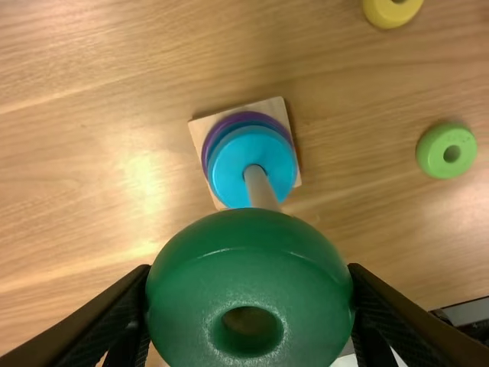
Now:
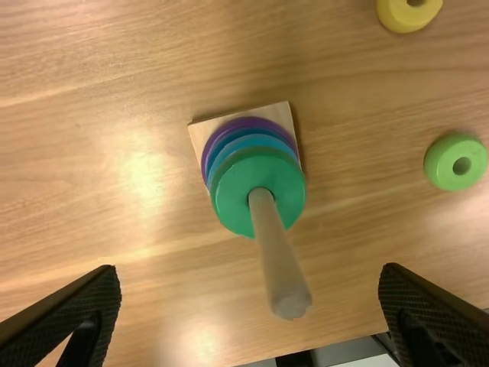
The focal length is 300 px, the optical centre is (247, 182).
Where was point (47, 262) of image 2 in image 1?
[57, 260]
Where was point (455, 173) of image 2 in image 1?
[446, 161]
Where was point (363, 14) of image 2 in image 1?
[350, 12]
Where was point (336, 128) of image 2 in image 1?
[330, 121]
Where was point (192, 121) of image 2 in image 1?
[192, 118]
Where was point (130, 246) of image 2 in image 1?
[135, 242]
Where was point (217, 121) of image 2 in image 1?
[215, 117]
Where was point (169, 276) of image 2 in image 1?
hidden
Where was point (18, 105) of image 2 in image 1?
[28, 108]
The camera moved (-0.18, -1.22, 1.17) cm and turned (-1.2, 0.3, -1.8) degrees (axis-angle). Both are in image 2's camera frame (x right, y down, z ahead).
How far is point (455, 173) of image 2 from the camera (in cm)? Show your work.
Same point in image 1: (446, 161)
Lens distortion: small
With the camera's turn undone = (446, 161) rotated by (1.2, -0.3, 1.8) degrees = (445, 161)
Disparity in y = 161 - 173 = -12 px
Pixels from centre = 161 - 182 = -21 px
Depth = (focal length * move down - pixels from centre * move ahead) / disparity = (300 * (-1.22) - (-21) * 1.17) / (-12) = (-366 - (-24.57)) / (-12) = -341.43 / (-12) = 28.5 cm
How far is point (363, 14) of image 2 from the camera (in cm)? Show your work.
Same point in image 1: (350, 12)
Lens distortion: small
With the camera's turn undone = (350, 12) rotated by (1.2, -0.3, 1.8) degrees = (355, 7)
Disparity in x = 355 - 363 = -8 px, too small to triangulate
Depth: about 23.6 cm
